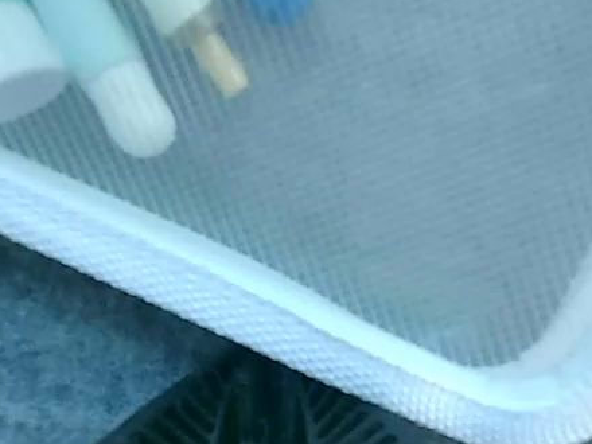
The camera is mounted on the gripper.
How much distance separates the camera from pixel (537, 65) in cm? Answer in JSON. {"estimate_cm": 10.7}
Along the viewing direction, how far away is pixel (471, 76) in cm? Answer in JSON. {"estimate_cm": 10.8}
What's the depth of pixel (245, 101) in this frame in cm? Answer in JSON. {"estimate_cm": 11.1}
What is the distance between the camera and pixel (2, 82) in cm? Answer in JSON. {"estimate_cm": 10.5}
Looking at this photo, what's the depth of pixel (289, 26) in cm? Answer in JSON. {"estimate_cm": 10.9}
Camera distance of pixel (93, 345) in cm? Answer in JSON. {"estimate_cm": 12.0}
What depth does the camera see pixel (104, 350) at in cm? Answer in JSON. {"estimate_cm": 12.0}
Measure the straight-line distance from pixel (2, 82) to pixel (245, 101). Report lengths in cm. Answer in JSON. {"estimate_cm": 4.1}
